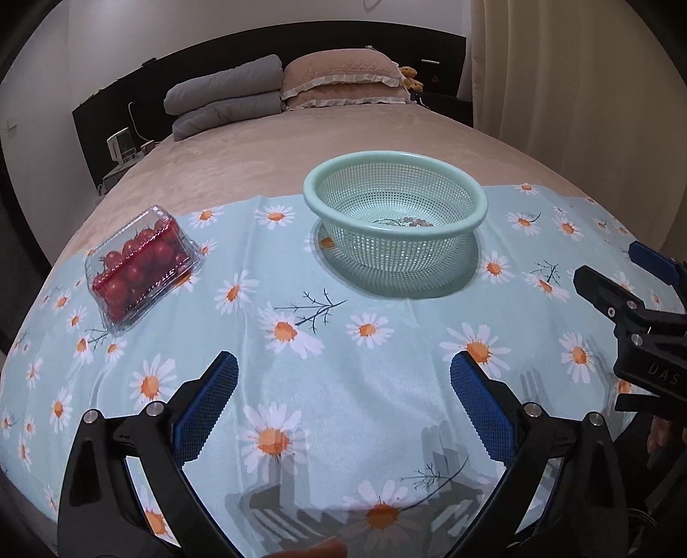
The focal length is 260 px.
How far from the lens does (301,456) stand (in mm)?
159

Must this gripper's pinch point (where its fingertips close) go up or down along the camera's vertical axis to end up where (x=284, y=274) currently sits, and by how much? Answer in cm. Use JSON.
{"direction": "up", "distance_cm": 4.1}

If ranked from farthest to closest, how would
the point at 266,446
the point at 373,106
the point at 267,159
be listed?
the point at 373,106 > the point at 267,159 > the point at 266,446

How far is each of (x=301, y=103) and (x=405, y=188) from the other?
1158mm

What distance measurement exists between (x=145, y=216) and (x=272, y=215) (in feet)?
0.633

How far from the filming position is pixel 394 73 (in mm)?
1099

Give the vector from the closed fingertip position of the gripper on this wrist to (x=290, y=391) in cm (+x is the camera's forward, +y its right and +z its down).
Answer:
(6.3, -4.1, 5.4)

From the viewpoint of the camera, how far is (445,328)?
0.232 metres

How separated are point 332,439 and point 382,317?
12.2cm

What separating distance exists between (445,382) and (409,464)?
72 millimetres

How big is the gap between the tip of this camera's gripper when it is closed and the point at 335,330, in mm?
107

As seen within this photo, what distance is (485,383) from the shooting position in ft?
0.273

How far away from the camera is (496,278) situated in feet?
0.902

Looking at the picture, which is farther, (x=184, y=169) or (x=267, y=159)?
(x=184, y=169)

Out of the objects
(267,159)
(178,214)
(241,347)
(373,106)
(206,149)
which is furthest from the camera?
(373,106)

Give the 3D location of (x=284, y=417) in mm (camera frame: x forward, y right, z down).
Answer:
(178, -44, 105)

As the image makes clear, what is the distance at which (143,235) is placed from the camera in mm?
264

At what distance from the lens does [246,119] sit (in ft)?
3.649

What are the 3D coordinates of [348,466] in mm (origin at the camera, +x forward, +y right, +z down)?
(154, 4, 133)

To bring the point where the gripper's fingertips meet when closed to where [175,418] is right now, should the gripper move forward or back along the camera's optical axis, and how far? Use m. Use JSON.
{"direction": "back", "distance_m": 0.068}

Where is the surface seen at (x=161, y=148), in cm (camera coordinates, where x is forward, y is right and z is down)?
(95.1, -88.5, -64.1)

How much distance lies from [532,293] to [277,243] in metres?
0.317

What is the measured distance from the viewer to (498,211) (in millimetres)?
362

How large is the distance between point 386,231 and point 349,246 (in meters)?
0.060

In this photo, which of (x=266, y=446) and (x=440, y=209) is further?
(x=440, y=209)

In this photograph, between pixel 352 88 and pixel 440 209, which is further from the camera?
pixel 352 88

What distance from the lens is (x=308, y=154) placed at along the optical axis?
56.6cm
